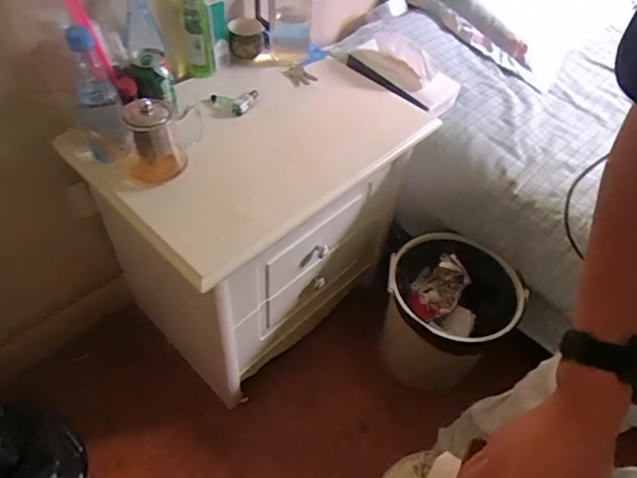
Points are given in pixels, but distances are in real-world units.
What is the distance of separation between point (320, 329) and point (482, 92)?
24.06 inches

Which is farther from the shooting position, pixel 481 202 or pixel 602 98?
pixel 602 98

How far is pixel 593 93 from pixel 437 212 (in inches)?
18.89

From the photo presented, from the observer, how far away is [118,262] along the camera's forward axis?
118.3 cm

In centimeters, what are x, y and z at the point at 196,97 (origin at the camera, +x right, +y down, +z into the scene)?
(-21.8, -25.3, 89.2)

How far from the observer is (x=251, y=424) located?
1.045 m

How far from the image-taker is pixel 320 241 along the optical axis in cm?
91.6

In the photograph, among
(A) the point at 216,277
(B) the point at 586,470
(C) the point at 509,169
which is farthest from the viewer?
(C) the point at 509,169

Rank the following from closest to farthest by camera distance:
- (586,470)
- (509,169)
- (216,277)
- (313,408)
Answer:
(586,470) < (216,277) < (509,169) < (313,408)

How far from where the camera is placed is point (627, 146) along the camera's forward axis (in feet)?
1.252

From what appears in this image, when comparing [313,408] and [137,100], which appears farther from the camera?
[313,408]

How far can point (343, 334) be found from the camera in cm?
113.2

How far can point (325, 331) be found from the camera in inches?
44.53

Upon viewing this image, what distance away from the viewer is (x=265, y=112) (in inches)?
35.24

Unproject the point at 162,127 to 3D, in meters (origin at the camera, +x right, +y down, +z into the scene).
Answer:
(-0.226, -0.161, 0.724)

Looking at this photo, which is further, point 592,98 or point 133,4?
point 592,98

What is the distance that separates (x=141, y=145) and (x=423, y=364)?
743 millimetres

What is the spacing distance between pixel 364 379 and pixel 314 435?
0.159m

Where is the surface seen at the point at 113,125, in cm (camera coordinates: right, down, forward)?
(-30.6, -17.0, 74.7)

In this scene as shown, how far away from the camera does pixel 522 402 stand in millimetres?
740

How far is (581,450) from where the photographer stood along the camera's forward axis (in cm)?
38.3

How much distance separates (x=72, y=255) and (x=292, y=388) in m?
0.572

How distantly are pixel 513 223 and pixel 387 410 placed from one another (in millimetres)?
473
